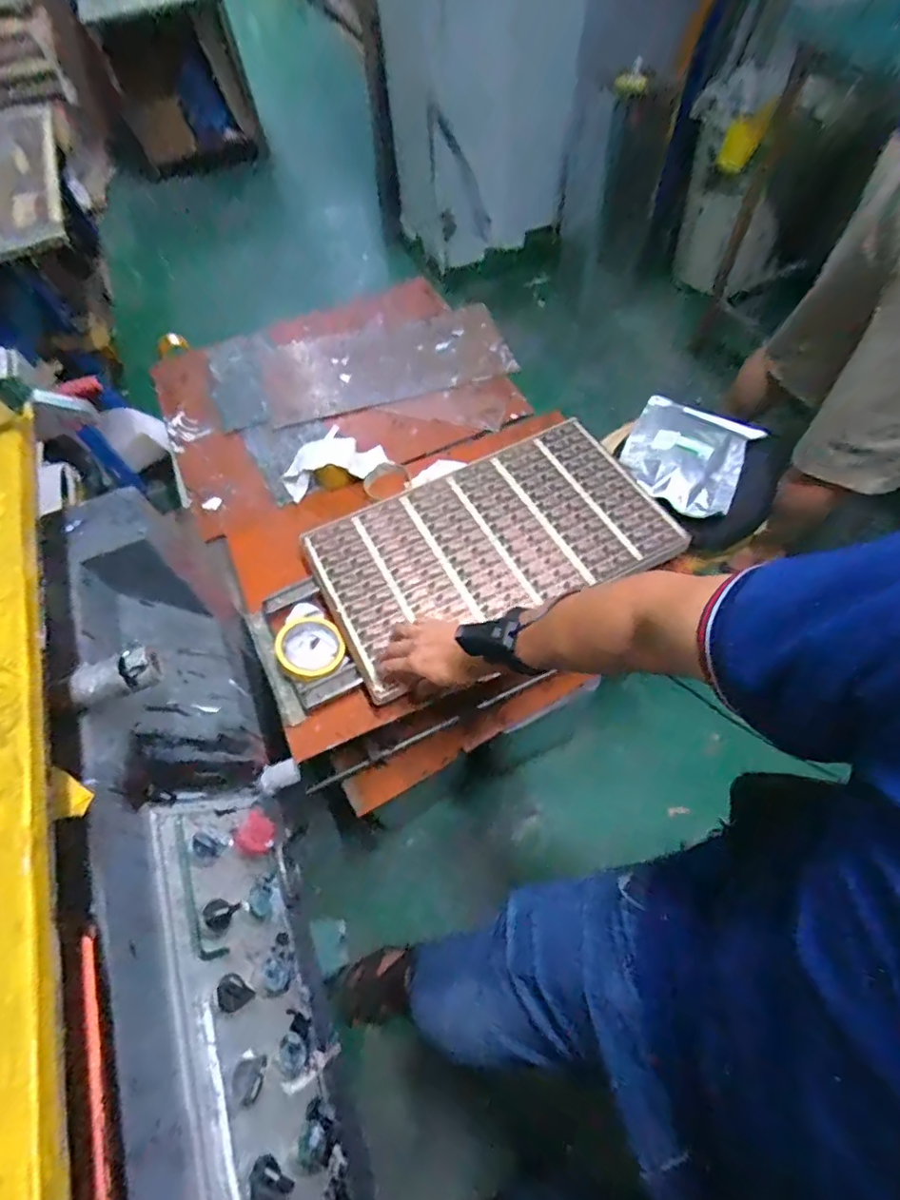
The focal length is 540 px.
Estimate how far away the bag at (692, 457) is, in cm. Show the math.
Edge pixels: (623, 428), (742, 468)
Physical size ≈ 22.3 cm
Size in pixels = sqrt((742 - 623)^2 + (468 - 428)^2) = 126 px
Depth = focal length * physical size / size in pixels = 540 * 22.3 / 126 = 95.6 cm
